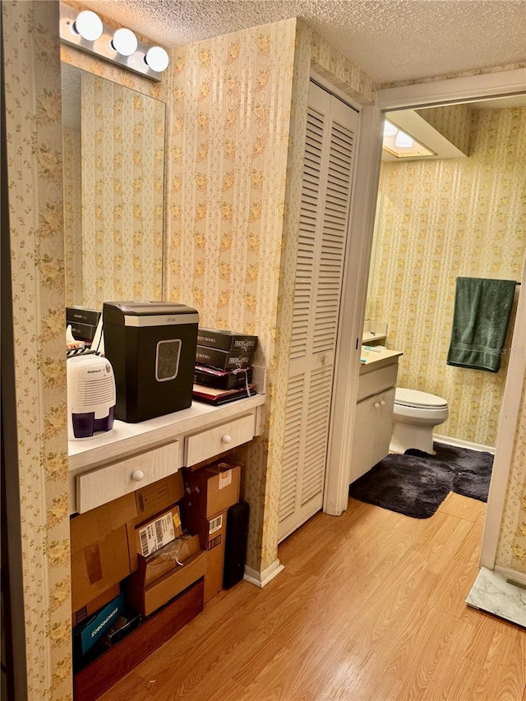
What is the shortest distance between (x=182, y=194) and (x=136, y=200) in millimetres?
213

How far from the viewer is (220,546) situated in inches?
80.9

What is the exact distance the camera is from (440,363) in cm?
412

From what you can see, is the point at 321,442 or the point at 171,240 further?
the point at 321,442

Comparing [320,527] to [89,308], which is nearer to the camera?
[89,308]

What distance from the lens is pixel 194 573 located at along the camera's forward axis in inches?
74.6

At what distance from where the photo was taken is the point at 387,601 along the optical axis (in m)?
2.14

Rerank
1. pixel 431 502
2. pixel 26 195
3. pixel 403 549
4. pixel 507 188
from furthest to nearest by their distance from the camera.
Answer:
pixel 507 188 → pixel 431 502 → pixel 403 549 → pixel 26 195

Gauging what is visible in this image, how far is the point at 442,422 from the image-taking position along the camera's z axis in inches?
149

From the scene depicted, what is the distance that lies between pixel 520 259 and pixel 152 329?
10.1 ft

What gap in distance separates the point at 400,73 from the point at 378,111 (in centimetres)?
20

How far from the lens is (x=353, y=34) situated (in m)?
1.95

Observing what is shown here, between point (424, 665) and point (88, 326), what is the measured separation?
1.81m

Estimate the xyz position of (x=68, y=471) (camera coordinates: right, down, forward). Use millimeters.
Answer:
(-521, 324, 1338)

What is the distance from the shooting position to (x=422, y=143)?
347cm

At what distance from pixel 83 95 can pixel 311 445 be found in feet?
6.20

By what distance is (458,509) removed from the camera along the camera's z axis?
9.79 feet

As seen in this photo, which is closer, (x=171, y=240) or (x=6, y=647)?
(x=6, y=647)

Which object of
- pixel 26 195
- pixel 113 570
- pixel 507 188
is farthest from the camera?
pixel 507 188

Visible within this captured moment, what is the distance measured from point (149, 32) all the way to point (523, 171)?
2.85 m

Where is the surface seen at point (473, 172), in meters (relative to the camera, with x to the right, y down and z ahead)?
(1.61, -1.37, 3.82)

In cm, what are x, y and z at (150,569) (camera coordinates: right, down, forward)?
(-39, 76, 173)

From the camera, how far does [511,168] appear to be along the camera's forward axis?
367cm
